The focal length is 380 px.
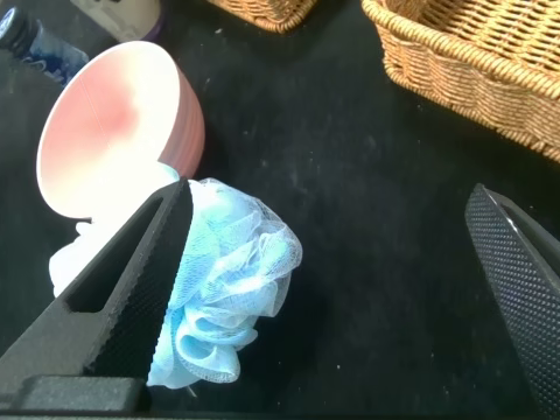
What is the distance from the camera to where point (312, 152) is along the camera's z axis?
0.29 meters

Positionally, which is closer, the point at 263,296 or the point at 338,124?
the point at 263,296

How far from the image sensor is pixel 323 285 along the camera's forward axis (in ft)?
0.84

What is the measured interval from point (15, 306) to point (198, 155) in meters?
0.26

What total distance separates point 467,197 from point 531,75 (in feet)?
0.27

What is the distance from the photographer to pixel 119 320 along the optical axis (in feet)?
0.26

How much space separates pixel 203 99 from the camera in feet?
1.20

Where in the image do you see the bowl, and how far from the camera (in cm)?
[116, 117], 36.1 cm

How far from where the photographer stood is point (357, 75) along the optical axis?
29.4cm

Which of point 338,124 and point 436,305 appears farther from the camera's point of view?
point 338,124

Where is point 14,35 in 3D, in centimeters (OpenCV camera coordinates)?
(-27.5, -18.1, 40.8)

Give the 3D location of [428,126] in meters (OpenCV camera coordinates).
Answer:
(0.103, -0.058, 0.256)

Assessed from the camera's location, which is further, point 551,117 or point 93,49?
point 93,49

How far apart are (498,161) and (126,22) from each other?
38.3cm

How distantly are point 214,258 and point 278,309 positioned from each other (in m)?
0.06

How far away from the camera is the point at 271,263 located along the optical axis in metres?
0.22

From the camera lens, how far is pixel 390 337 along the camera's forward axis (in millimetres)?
228

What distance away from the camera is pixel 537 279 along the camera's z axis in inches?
3.34
